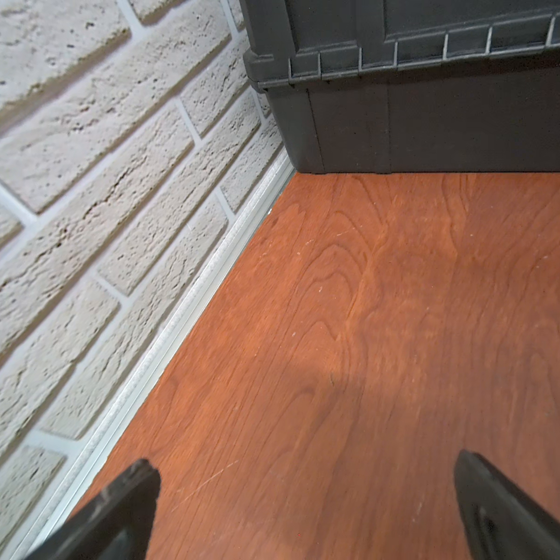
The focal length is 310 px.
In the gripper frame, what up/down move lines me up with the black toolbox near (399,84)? up by 10.9 centimeters
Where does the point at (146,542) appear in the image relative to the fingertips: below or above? below
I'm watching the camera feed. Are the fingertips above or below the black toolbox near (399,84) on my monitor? below
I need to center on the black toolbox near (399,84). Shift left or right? right
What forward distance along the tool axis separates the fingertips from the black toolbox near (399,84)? 22.3 centimeters
